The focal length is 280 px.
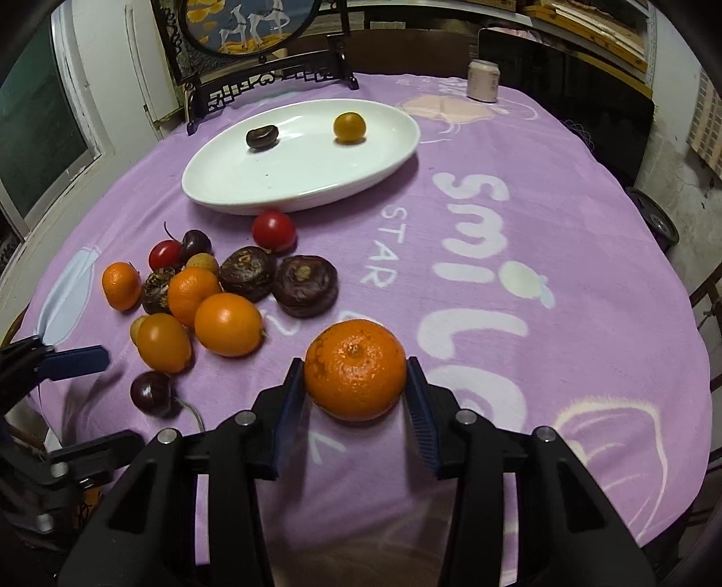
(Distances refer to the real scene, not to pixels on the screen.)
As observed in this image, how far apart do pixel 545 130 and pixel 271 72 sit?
57.1 centimetres

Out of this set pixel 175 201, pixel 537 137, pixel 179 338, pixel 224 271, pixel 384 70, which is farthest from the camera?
pixel 384 70

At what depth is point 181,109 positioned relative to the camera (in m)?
1.065

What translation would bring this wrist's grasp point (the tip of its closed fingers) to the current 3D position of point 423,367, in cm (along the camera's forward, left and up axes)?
(1.0, -3.3, -0.1)

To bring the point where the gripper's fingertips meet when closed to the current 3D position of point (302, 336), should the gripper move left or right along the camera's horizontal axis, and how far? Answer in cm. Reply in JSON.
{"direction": "left", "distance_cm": 3.3}

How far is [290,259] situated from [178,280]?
2.94 inches

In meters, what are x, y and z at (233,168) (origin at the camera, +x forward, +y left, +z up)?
(0.278, 0.145, 0.148)

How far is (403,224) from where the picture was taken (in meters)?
0.204

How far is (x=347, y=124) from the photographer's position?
25.9 cm

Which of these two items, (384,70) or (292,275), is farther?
(384,70)

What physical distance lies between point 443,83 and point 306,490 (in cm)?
74.1

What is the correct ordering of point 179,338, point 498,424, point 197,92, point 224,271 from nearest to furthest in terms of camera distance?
point 498,424, point 179,338, point 224,271, point 197,92

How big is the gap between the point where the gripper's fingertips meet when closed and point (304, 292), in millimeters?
54

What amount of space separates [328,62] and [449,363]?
674mm

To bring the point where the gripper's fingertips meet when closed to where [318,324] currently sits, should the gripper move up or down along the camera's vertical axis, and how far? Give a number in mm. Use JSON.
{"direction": "up", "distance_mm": 19}

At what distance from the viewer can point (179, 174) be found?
30.6 cm

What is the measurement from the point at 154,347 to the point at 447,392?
0.154 meters

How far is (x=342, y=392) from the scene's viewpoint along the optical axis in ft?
0.324

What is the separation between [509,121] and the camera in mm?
331

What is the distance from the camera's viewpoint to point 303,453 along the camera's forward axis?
0.380ft

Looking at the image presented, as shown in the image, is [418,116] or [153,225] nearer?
[153,225]

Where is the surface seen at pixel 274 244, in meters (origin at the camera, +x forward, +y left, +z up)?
(0.183, 0.057, 0.034)

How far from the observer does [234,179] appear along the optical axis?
26.0cm

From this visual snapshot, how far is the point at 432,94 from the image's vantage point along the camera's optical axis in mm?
425

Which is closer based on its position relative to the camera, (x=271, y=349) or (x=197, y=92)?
(x=271, y=349)

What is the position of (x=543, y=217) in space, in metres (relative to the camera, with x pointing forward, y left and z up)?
(0.197, -0.164, 0.068)

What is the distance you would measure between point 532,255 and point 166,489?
23.2 centimetres
